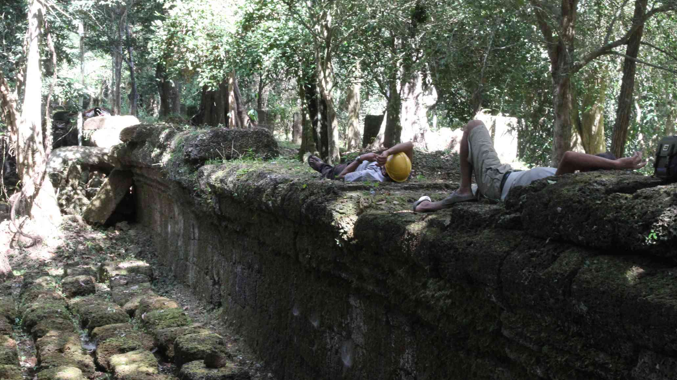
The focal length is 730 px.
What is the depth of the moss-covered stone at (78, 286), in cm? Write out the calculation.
Opposite edges: (62, 287), (95, 283)
Real size ≈ 36.7 cm
Size in pixels = √((95 − 62)² + (287 − 283)²) = 33 px
Depth = focal length × real size / size in pixels = 730 × 36.7 / 33 = 811.8 cm
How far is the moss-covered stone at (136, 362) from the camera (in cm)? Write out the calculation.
Opposite edges: (108, 365), (157, 361)
Real size ≈ 35.1 cm
Size in pixels = √((157 − 108)² + (365 − 361)²) = 49 px
Depth = focal length × real size / size in pixels = 730 × 35.1 / 49 = 522.9 cm
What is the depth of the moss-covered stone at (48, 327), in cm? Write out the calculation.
Opposite edges: (27, 330), (72, 321)
Real size ≈ 38.8 cm
Size in pixels = √((72 − 27)² + (330 − 321)²) = 46 px
Depth = focal length × real size / size in pixels = 730 × 38.8 / 46 = 615.7 cm
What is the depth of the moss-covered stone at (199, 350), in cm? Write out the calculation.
Opposite edges: (173, 355), (224, 342)
Real size ≈ 39.3 cm
Size in pixels = √((224 − 173)² + (355 − 342)²) = 53 px
Depth = focal length × real size / size in pixels = 730 × 39.3 / 53 = 541.3 cm
